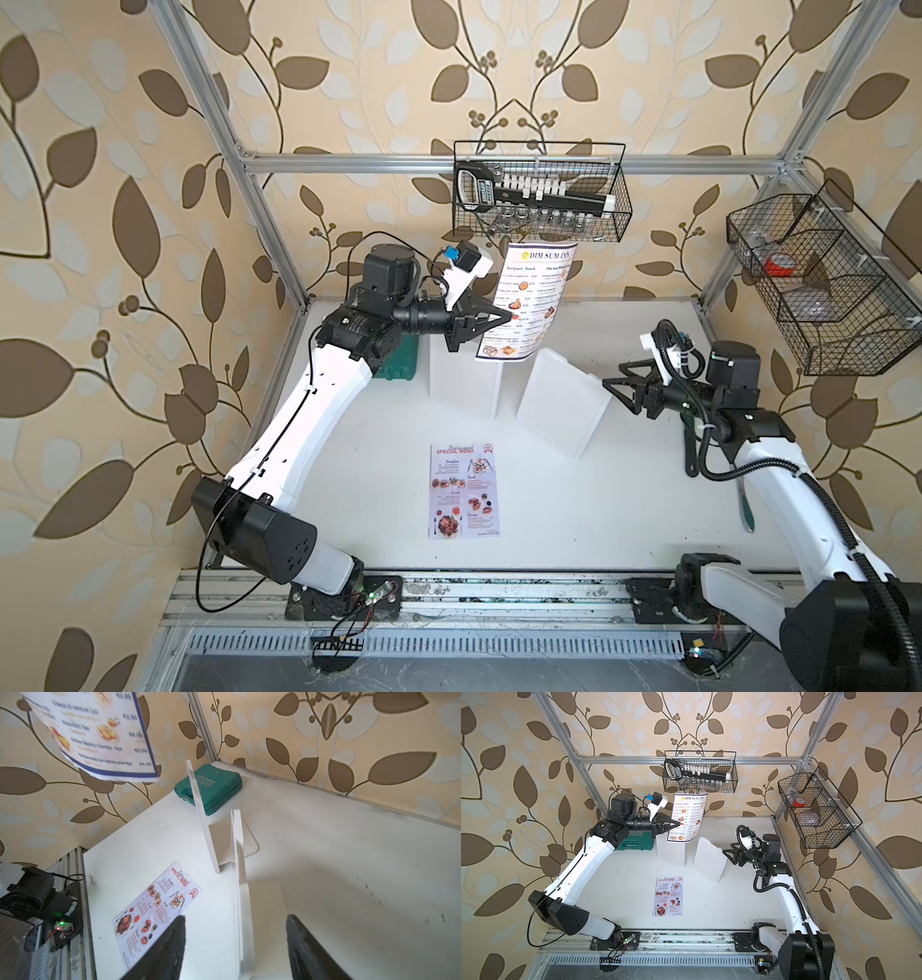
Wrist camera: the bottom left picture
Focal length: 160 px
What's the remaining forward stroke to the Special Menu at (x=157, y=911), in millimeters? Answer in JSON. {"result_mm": 209}
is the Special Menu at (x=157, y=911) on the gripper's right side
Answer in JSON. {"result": false}
